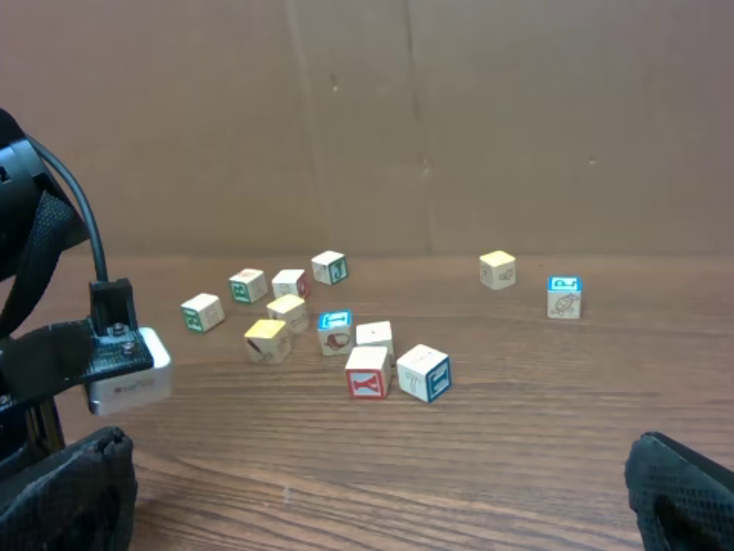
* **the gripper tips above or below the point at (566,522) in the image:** above
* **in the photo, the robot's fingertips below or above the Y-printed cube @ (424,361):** below
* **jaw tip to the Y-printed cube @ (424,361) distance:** 296 millimetres
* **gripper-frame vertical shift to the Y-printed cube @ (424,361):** down by 152 millimetres
